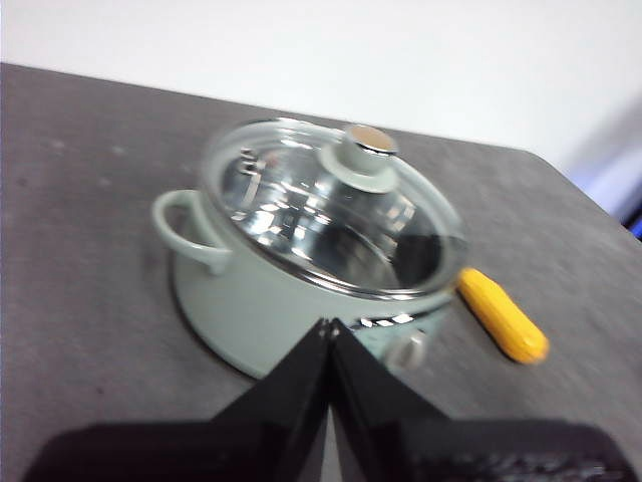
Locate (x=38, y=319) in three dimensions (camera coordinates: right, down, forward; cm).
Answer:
(-22.6, 6.1, 35.8)

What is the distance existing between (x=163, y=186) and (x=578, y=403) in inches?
20.74

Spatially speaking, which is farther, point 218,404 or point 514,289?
point 514,289

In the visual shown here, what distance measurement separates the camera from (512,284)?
63.7 centimetres

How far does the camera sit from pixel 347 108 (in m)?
0.872

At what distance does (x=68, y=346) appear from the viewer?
13.76 inches

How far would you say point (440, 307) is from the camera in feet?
1.156

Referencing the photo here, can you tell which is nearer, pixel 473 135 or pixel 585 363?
pixel 585 363

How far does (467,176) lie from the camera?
2.848ft

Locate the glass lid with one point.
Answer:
(321, 211)

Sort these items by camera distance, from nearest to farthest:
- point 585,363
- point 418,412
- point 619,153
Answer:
point 418,412
point 585,363
point 619,153

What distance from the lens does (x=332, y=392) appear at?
0.114 meters

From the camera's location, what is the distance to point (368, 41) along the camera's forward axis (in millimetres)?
787

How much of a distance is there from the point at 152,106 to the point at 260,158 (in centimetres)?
31.7

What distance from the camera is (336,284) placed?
0.978ft

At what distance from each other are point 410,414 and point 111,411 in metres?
0.311

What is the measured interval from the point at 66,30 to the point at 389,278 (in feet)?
1.817

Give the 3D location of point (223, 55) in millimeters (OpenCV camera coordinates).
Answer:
(-166, -293, 721)
